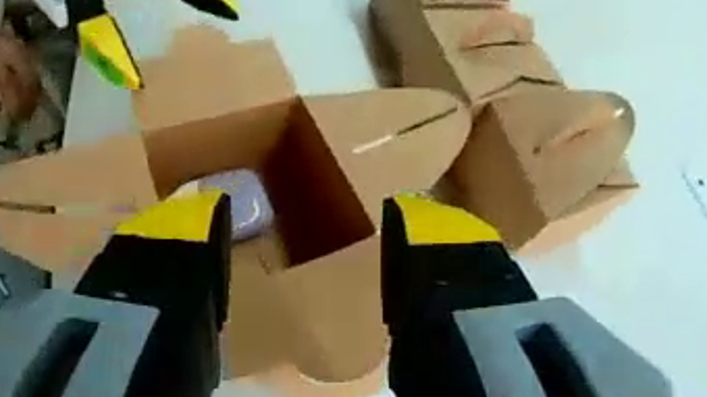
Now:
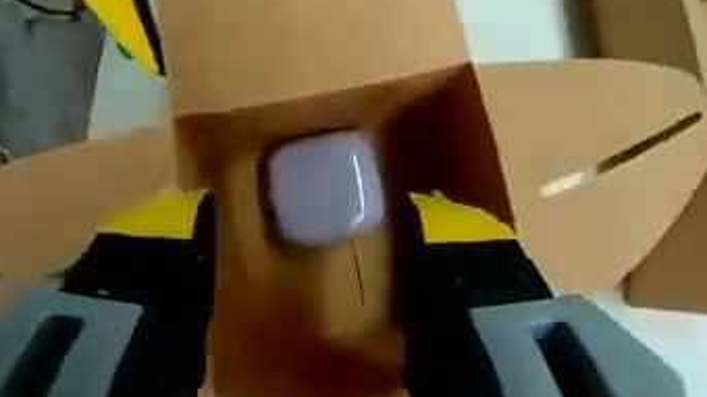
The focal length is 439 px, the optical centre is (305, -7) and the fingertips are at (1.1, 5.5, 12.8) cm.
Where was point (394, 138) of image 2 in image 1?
[268, 171]
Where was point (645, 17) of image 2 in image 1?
[427, 75]
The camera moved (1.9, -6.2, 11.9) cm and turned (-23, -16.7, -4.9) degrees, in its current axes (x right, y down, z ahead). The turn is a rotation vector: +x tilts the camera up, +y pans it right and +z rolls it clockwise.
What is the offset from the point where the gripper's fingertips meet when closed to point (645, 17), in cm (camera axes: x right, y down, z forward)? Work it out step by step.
Match in image 1: (427, 75)
Lens distortion: noticeable, but triangulation still works here
Without the rotation = (427, 75) rotated by (23, 16.7, 4.9) degrees = (583, -88)
Disparity in y = -88 − 17 = -105 px
Pixels from centre = -88 − (-7) = -81 px
Depth = (focal length × move down − pixels from centre × move ahead) / disparity = (439 × (-6.2) − (-81) × 11.9) / (-105) = (-2721.8 − (-963.9)) / (-105) = -1757.9 / (-105) = 16.7 cm
Right of the camera ≈ 16.7 cm
Down from the camera ≈ 1.2 cm
From the fingertips = (right, down, depth) − fingertips = (16.7, 1.2, 16.7) − (1.1, 5.5, 12.8) = (15.6, -4.3, 3.9) cm
Would the fingertips close on that exact spot? no
